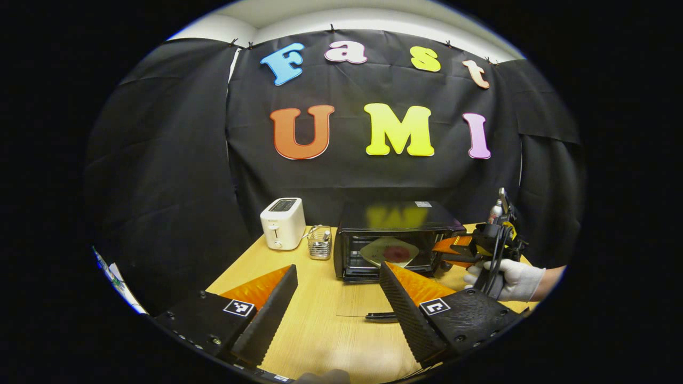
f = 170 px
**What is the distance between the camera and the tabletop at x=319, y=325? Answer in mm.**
Roughly 273 mm

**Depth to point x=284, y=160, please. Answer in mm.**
Roughly 749 mm

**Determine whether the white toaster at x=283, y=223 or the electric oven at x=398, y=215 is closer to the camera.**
The electric oven

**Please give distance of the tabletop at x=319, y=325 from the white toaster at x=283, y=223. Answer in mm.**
Roughly 368 mm

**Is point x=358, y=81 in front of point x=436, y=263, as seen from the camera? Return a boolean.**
False

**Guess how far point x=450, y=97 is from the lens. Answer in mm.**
Roughly 623 mm

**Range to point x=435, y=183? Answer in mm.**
Roughly 738 mm

